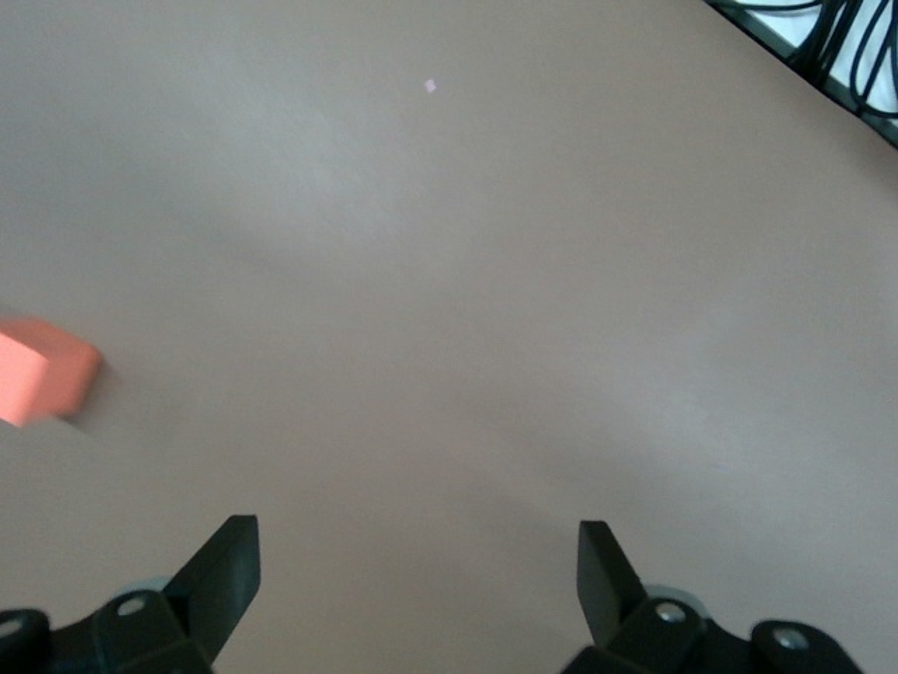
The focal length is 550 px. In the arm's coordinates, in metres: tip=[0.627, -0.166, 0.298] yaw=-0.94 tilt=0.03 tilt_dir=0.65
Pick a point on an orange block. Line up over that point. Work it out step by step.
Orange block: at (48, 365)
Spot straight below the gripper: (442, 394)
Error right in the image ~ -0.303 m
Error up in the image ~ 0.037 m
Image right, in the arm's axes = (cos(yaw), sin(yaw)) = (cos(-0.94), sin(-0.94)) = (0.590, -0.808)
Image up, in the arm's axes = (-sin(yaw), cos(yaw)) = (0.808, 0.590)
Move = error right * image right + error up * image up = -0.303 * (0.590, -0.808) + 0.037 * (0.808, 0.590) = (-0.149, 0.267) m
Goal = tip + move = (0.627, -0.166) + (-0.149, 0.267) = (0.478, 0.101) m
Distance to move = sqrt((-0.149)**2 + 0.267**2) = 0.306 m
Lined up already (within 0.02 m)? 0.306 >= 0.02, so no
